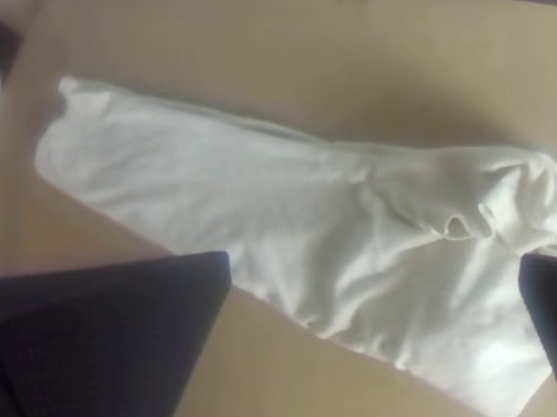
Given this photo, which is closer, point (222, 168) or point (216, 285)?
point (216, 285)

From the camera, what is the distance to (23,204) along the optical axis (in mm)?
587

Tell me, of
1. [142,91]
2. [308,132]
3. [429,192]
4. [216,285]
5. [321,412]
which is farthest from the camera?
[142,91]

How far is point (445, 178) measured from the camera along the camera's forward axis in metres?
0.320

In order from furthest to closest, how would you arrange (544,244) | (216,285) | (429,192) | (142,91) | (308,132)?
1. (142,91)
2. (308,132)
3. (429,192)
4. (544,244)
5. (216,285)

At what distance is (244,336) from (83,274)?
34.6 cm

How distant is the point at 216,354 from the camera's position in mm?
414

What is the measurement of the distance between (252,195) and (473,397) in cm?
25.5

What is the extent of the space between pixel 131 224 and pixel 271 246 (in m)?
0.170

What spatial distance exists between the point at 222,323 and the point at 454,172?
0.244 metres

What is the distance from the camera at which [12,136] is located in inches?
25.12

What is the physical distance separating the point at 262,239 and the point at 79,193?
26.3cm

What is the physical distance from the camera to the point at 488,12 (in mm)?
366

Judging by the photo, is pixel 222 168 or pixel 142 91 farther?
pixel 142 91

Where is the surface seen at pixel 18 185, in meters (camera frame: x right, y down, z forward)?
(-0.384, -0.020, 0.603)

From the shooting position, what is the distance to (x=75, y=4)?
647 millimetres

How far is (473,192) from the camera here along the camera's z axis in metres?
0.298

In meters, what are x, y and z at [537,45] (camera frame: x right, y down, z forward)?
(0.223, -0.141, 0.341)

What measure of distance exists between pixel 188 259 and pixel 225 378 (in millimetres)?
344

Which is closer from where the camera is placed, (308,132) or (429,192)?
(429,192)

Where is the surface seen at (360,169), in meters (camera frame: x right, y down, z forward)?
(0.068, -0.033, 0.383)

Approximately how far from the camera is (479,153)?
0.308m

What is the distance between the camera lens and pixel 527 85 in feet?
1.114
